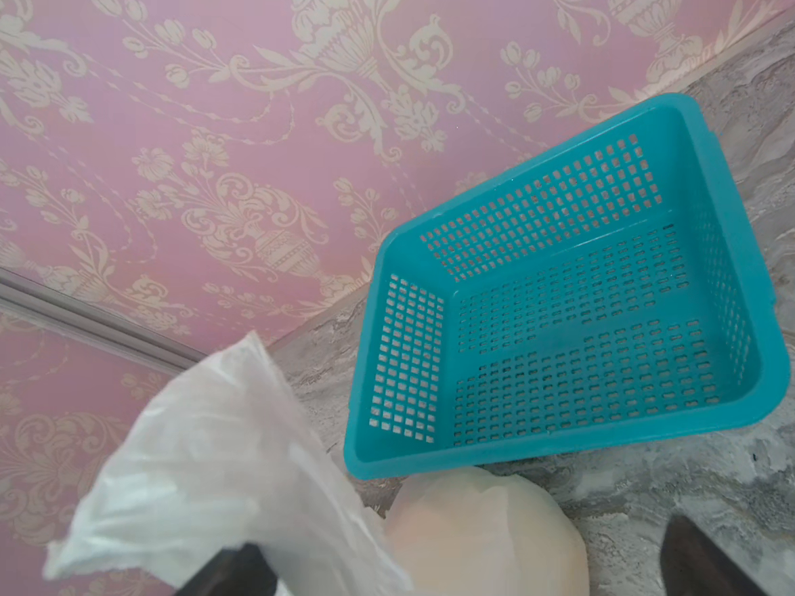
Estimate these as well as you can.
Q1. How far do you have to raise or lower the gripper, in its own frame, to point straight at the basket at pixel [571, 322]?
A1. down: 15.4 cm

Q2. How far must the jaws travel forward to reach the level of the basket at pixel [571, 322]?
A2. approx. 34.5 cm

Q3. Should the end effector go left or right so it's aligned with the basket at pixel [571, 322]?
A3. right

